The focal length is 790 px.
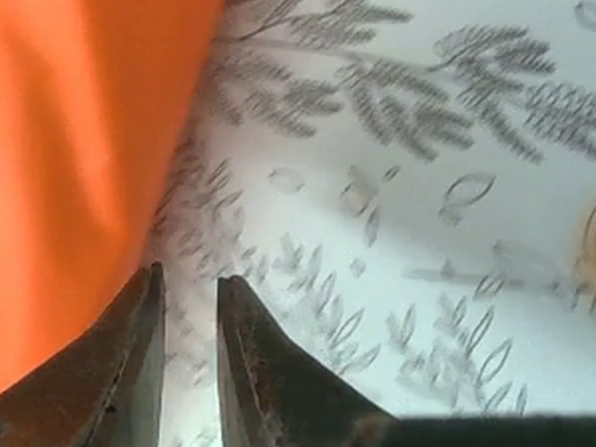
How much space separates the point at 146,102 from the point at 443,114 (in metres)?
0.056

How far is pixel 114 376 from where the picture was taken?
0.299 feet

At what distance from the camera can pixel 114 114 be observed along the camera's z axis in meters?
0.144

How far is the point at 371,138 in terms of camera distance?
15.9 centimetres

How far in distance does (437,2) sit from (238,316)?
0.235 ft

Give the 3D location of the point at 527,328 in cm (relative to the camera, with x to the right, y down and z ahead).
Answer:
(4.1, 1.9, 14.9)

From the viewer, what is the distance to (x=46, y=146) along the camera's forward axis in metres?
0.145

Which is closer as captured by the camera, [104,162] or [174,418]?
[104,162]

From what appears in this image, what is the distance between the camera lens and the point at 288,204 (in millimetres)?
171

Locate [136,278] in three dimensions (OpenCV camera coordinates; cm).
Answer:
(-2.9, 1.0, 13.8)

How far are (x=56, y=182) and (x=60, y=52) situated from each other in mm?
27

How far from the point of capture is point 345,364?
169 mm

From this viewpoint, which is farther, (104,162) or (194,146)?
(194,146)

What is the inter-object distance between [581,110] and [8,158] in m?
0.104

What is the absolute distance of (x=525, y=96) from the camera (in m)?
0.143

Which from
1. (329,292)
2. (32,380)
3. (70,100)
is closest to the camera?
(32,380)

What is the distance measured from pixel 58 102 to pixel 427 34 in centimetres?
7.0

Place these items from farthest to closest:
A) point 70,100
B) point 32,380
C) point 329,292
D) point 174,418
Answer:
1. point 174,418
2. point 329,292
3. point 70,100
4. point 32,380

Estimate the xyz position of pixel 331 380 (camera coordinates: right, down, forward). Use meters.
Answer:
(0.004, 0.019, 0.096)

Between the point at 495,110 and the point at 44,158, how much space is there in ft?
0.277

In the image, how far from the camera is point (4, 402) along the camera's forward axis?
0.271 feet

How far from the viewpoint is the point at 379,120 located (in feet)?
0.516

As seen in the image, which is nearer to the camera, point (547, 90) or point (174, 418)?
point (547, 90)
